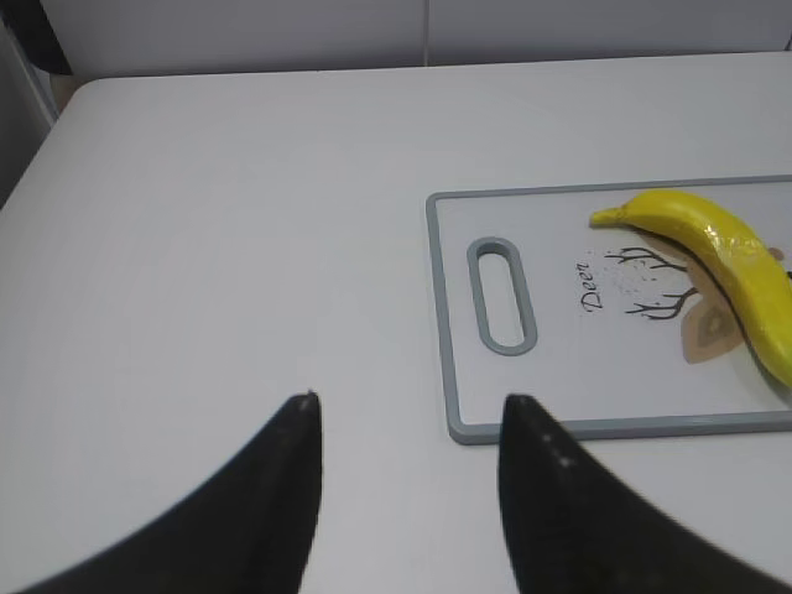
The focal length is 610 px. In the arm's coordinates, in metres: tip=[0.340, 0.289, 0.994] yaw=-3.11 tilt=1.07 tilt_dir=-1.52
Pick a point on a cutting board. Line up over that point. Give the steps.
Cutting board: at (451, 370)
Where the gripper would land: below the image
Error right in the image ≈ 0.025 m
Error up in the image ≈ 0.163 m
Image right, in the arm's axes = (cos(yaw), sin(yaw)) = (cos(-3.11), sin(-3.11)) = (-1.000, -0.032)
Image up, in the arm's axes = (-sin(yaw), cos(yaw)) = (0.032, -1.000)
Move = error right * image right + error up * image up = 0.025 * (-1.000, -0.032) + 0.163 * (0.032, -1.000) = (-0.020, -0.164) m
Target = tip + move = (0.340, 0.289) + (-0.020, -0.164) = (0.320, 0.125) m
Distance to move = sqrt((-0.020)^2 + (-0.164)^2) = 0.165 m
Lined up to begin with (within 0.02 m)? 0.165 >= 0.02, so no
